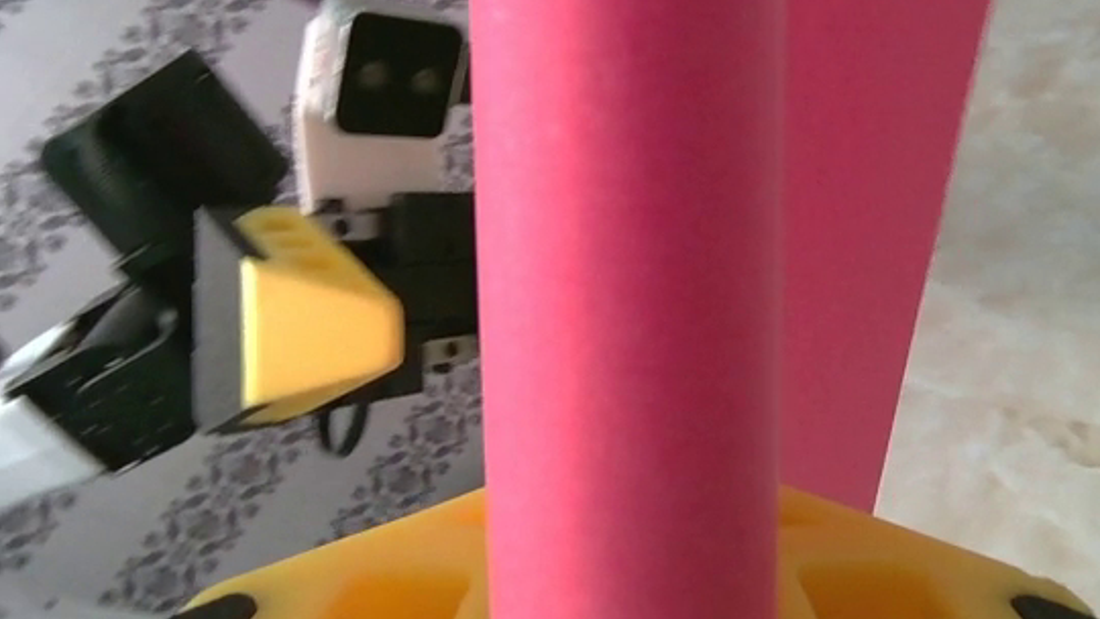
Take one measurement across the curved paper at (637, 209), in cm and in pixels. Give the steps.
True span ≈ 2.0 cm
Edge pixels: (478, 214), (780, 206)
Span in pixels = √((780 - 478)² + (214 - 206)²) = 302 px
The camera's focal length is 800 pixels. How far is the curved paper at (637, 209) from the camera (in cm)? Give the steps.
Distance = focal length · true span / span in pixels = 800 · 2.0 / 302 = 5.3 cm
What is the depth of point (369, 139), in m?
0.246
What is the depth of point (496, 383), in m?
0.054
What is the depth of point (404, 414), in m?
0.790
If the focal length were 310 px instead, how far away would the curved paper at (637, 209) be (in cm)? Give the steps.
Distance = focal length · true span / span in pixels = 310 · 2.0 / 302 = 2.1 cm
